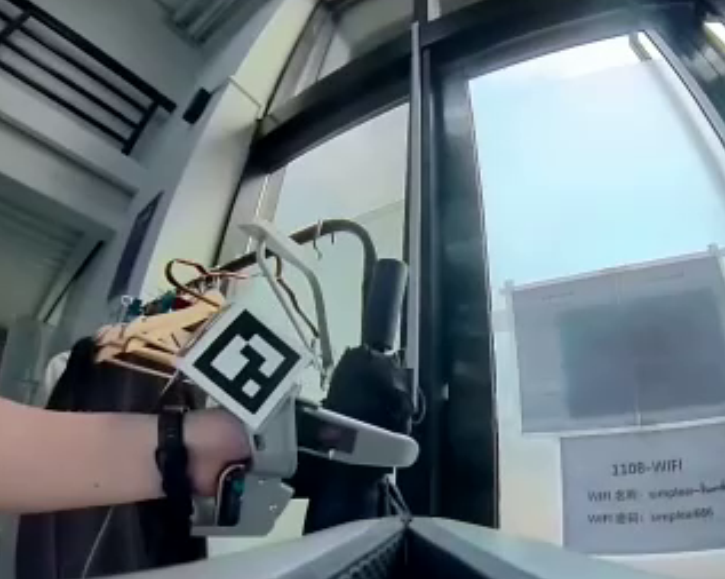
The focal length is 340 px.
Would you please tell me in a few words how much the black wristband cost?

Sorry, the photo can't show that.

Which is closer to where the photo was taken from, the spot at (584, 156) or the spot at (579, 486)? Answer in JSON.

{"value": "spot at (579, 486)"}

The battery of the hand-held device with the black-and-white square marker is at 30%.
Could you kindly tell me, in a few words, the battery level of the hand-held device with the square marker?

It is at 30%.

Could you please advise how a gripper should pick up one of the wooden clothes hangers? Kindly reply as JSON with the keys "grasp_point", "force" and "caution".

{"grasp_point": "the wooden body near the base of the hook", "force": "gentle but firm", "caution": "lift the hook clear of the rail and avoid tangling it with nearby hangers"}

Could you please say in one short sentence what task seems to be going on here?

Someone seems to be using a hand-held gripper near a clothes rack, perhaps to handle items hanging there.

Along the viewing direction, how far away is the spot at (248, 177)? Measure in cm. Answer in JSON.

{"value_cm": 153.3}

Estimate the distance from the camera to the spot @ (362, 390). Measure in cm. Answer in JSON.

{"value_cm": 27.7}

